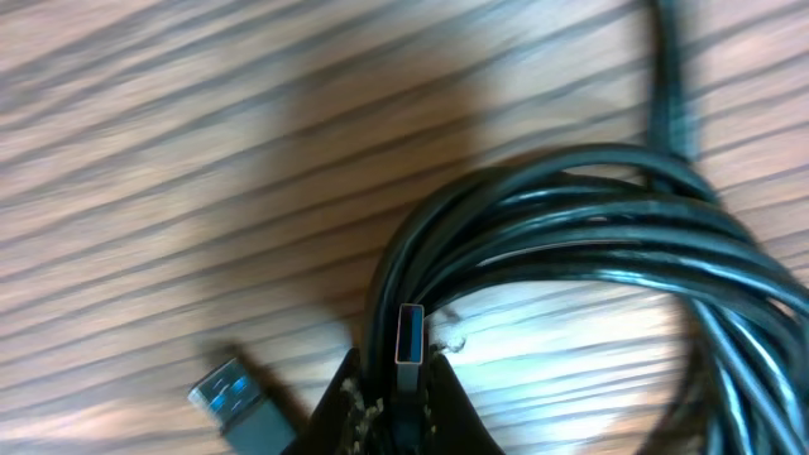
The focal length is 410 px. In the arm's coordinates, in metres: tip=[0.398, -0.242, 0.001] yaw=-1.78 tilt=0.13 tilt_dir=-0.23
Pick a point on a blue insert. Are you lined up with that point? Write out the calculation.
Blue insert: at (411, 340)
Where the gripper would land: (402, 373)
Error right in the picture ≈ 0.002 m
Error up in the picture ≈ 0.019 m
Picture right, in the arm's axes = (cos(yaw), sin(yaw)) = (cos(-1.78), sin(-1.78)) = (-0.208, -0.978)
Picture up, in the arm's axes = (-sin(yaw), cos(yaw)) = (0.978, -0.208)
Move = error right · picture right + error up · picture up = 0.002 · (-0.208, -0.978) + 0.019 · (0.978, -0.208) = (0.018, -0.006) m
Target = tip + move = (0.398, -0.242) + (0.018, -0.006) = (0.416, -0.248) m
Length of the move = √(0.018² + (-0.006)²) = 0.019 m
Lined up (within 0.02 m)? 0.019 < 0.02, so yes
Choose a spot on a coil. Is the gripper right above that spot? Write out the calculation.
Coil: at (569, 234)
Where the gripper would land: (402, 373)
Error right in the picture ≈ 0.034 m
Error up in the picture ≈ 0.035 m
Picture right, in the arm's axes = (cos(yaw), sin(yaw)) = (cos(-1.78), sin(-1.78)) = (-0.208, -0.978)
Picture up, in the arm's axes = (-sin(yaw), cos(yaw)) = (0.978, -0.208)
Move = error right · picture right + error up · picture up = 0.034 · (-0.208, -0.978) + 0.035 · (0.978, -0.208) = (0.027, -0.041) m
Target = tip + move = (0.398, -0.242) + (0.027, -0.041) = (0.425, -0.283) m
Length of the move = √(0.027² + (-0.041)²) = 0.049 m
Lined up (within 0.02 m)? 0.049 ≥ 0.02, so no
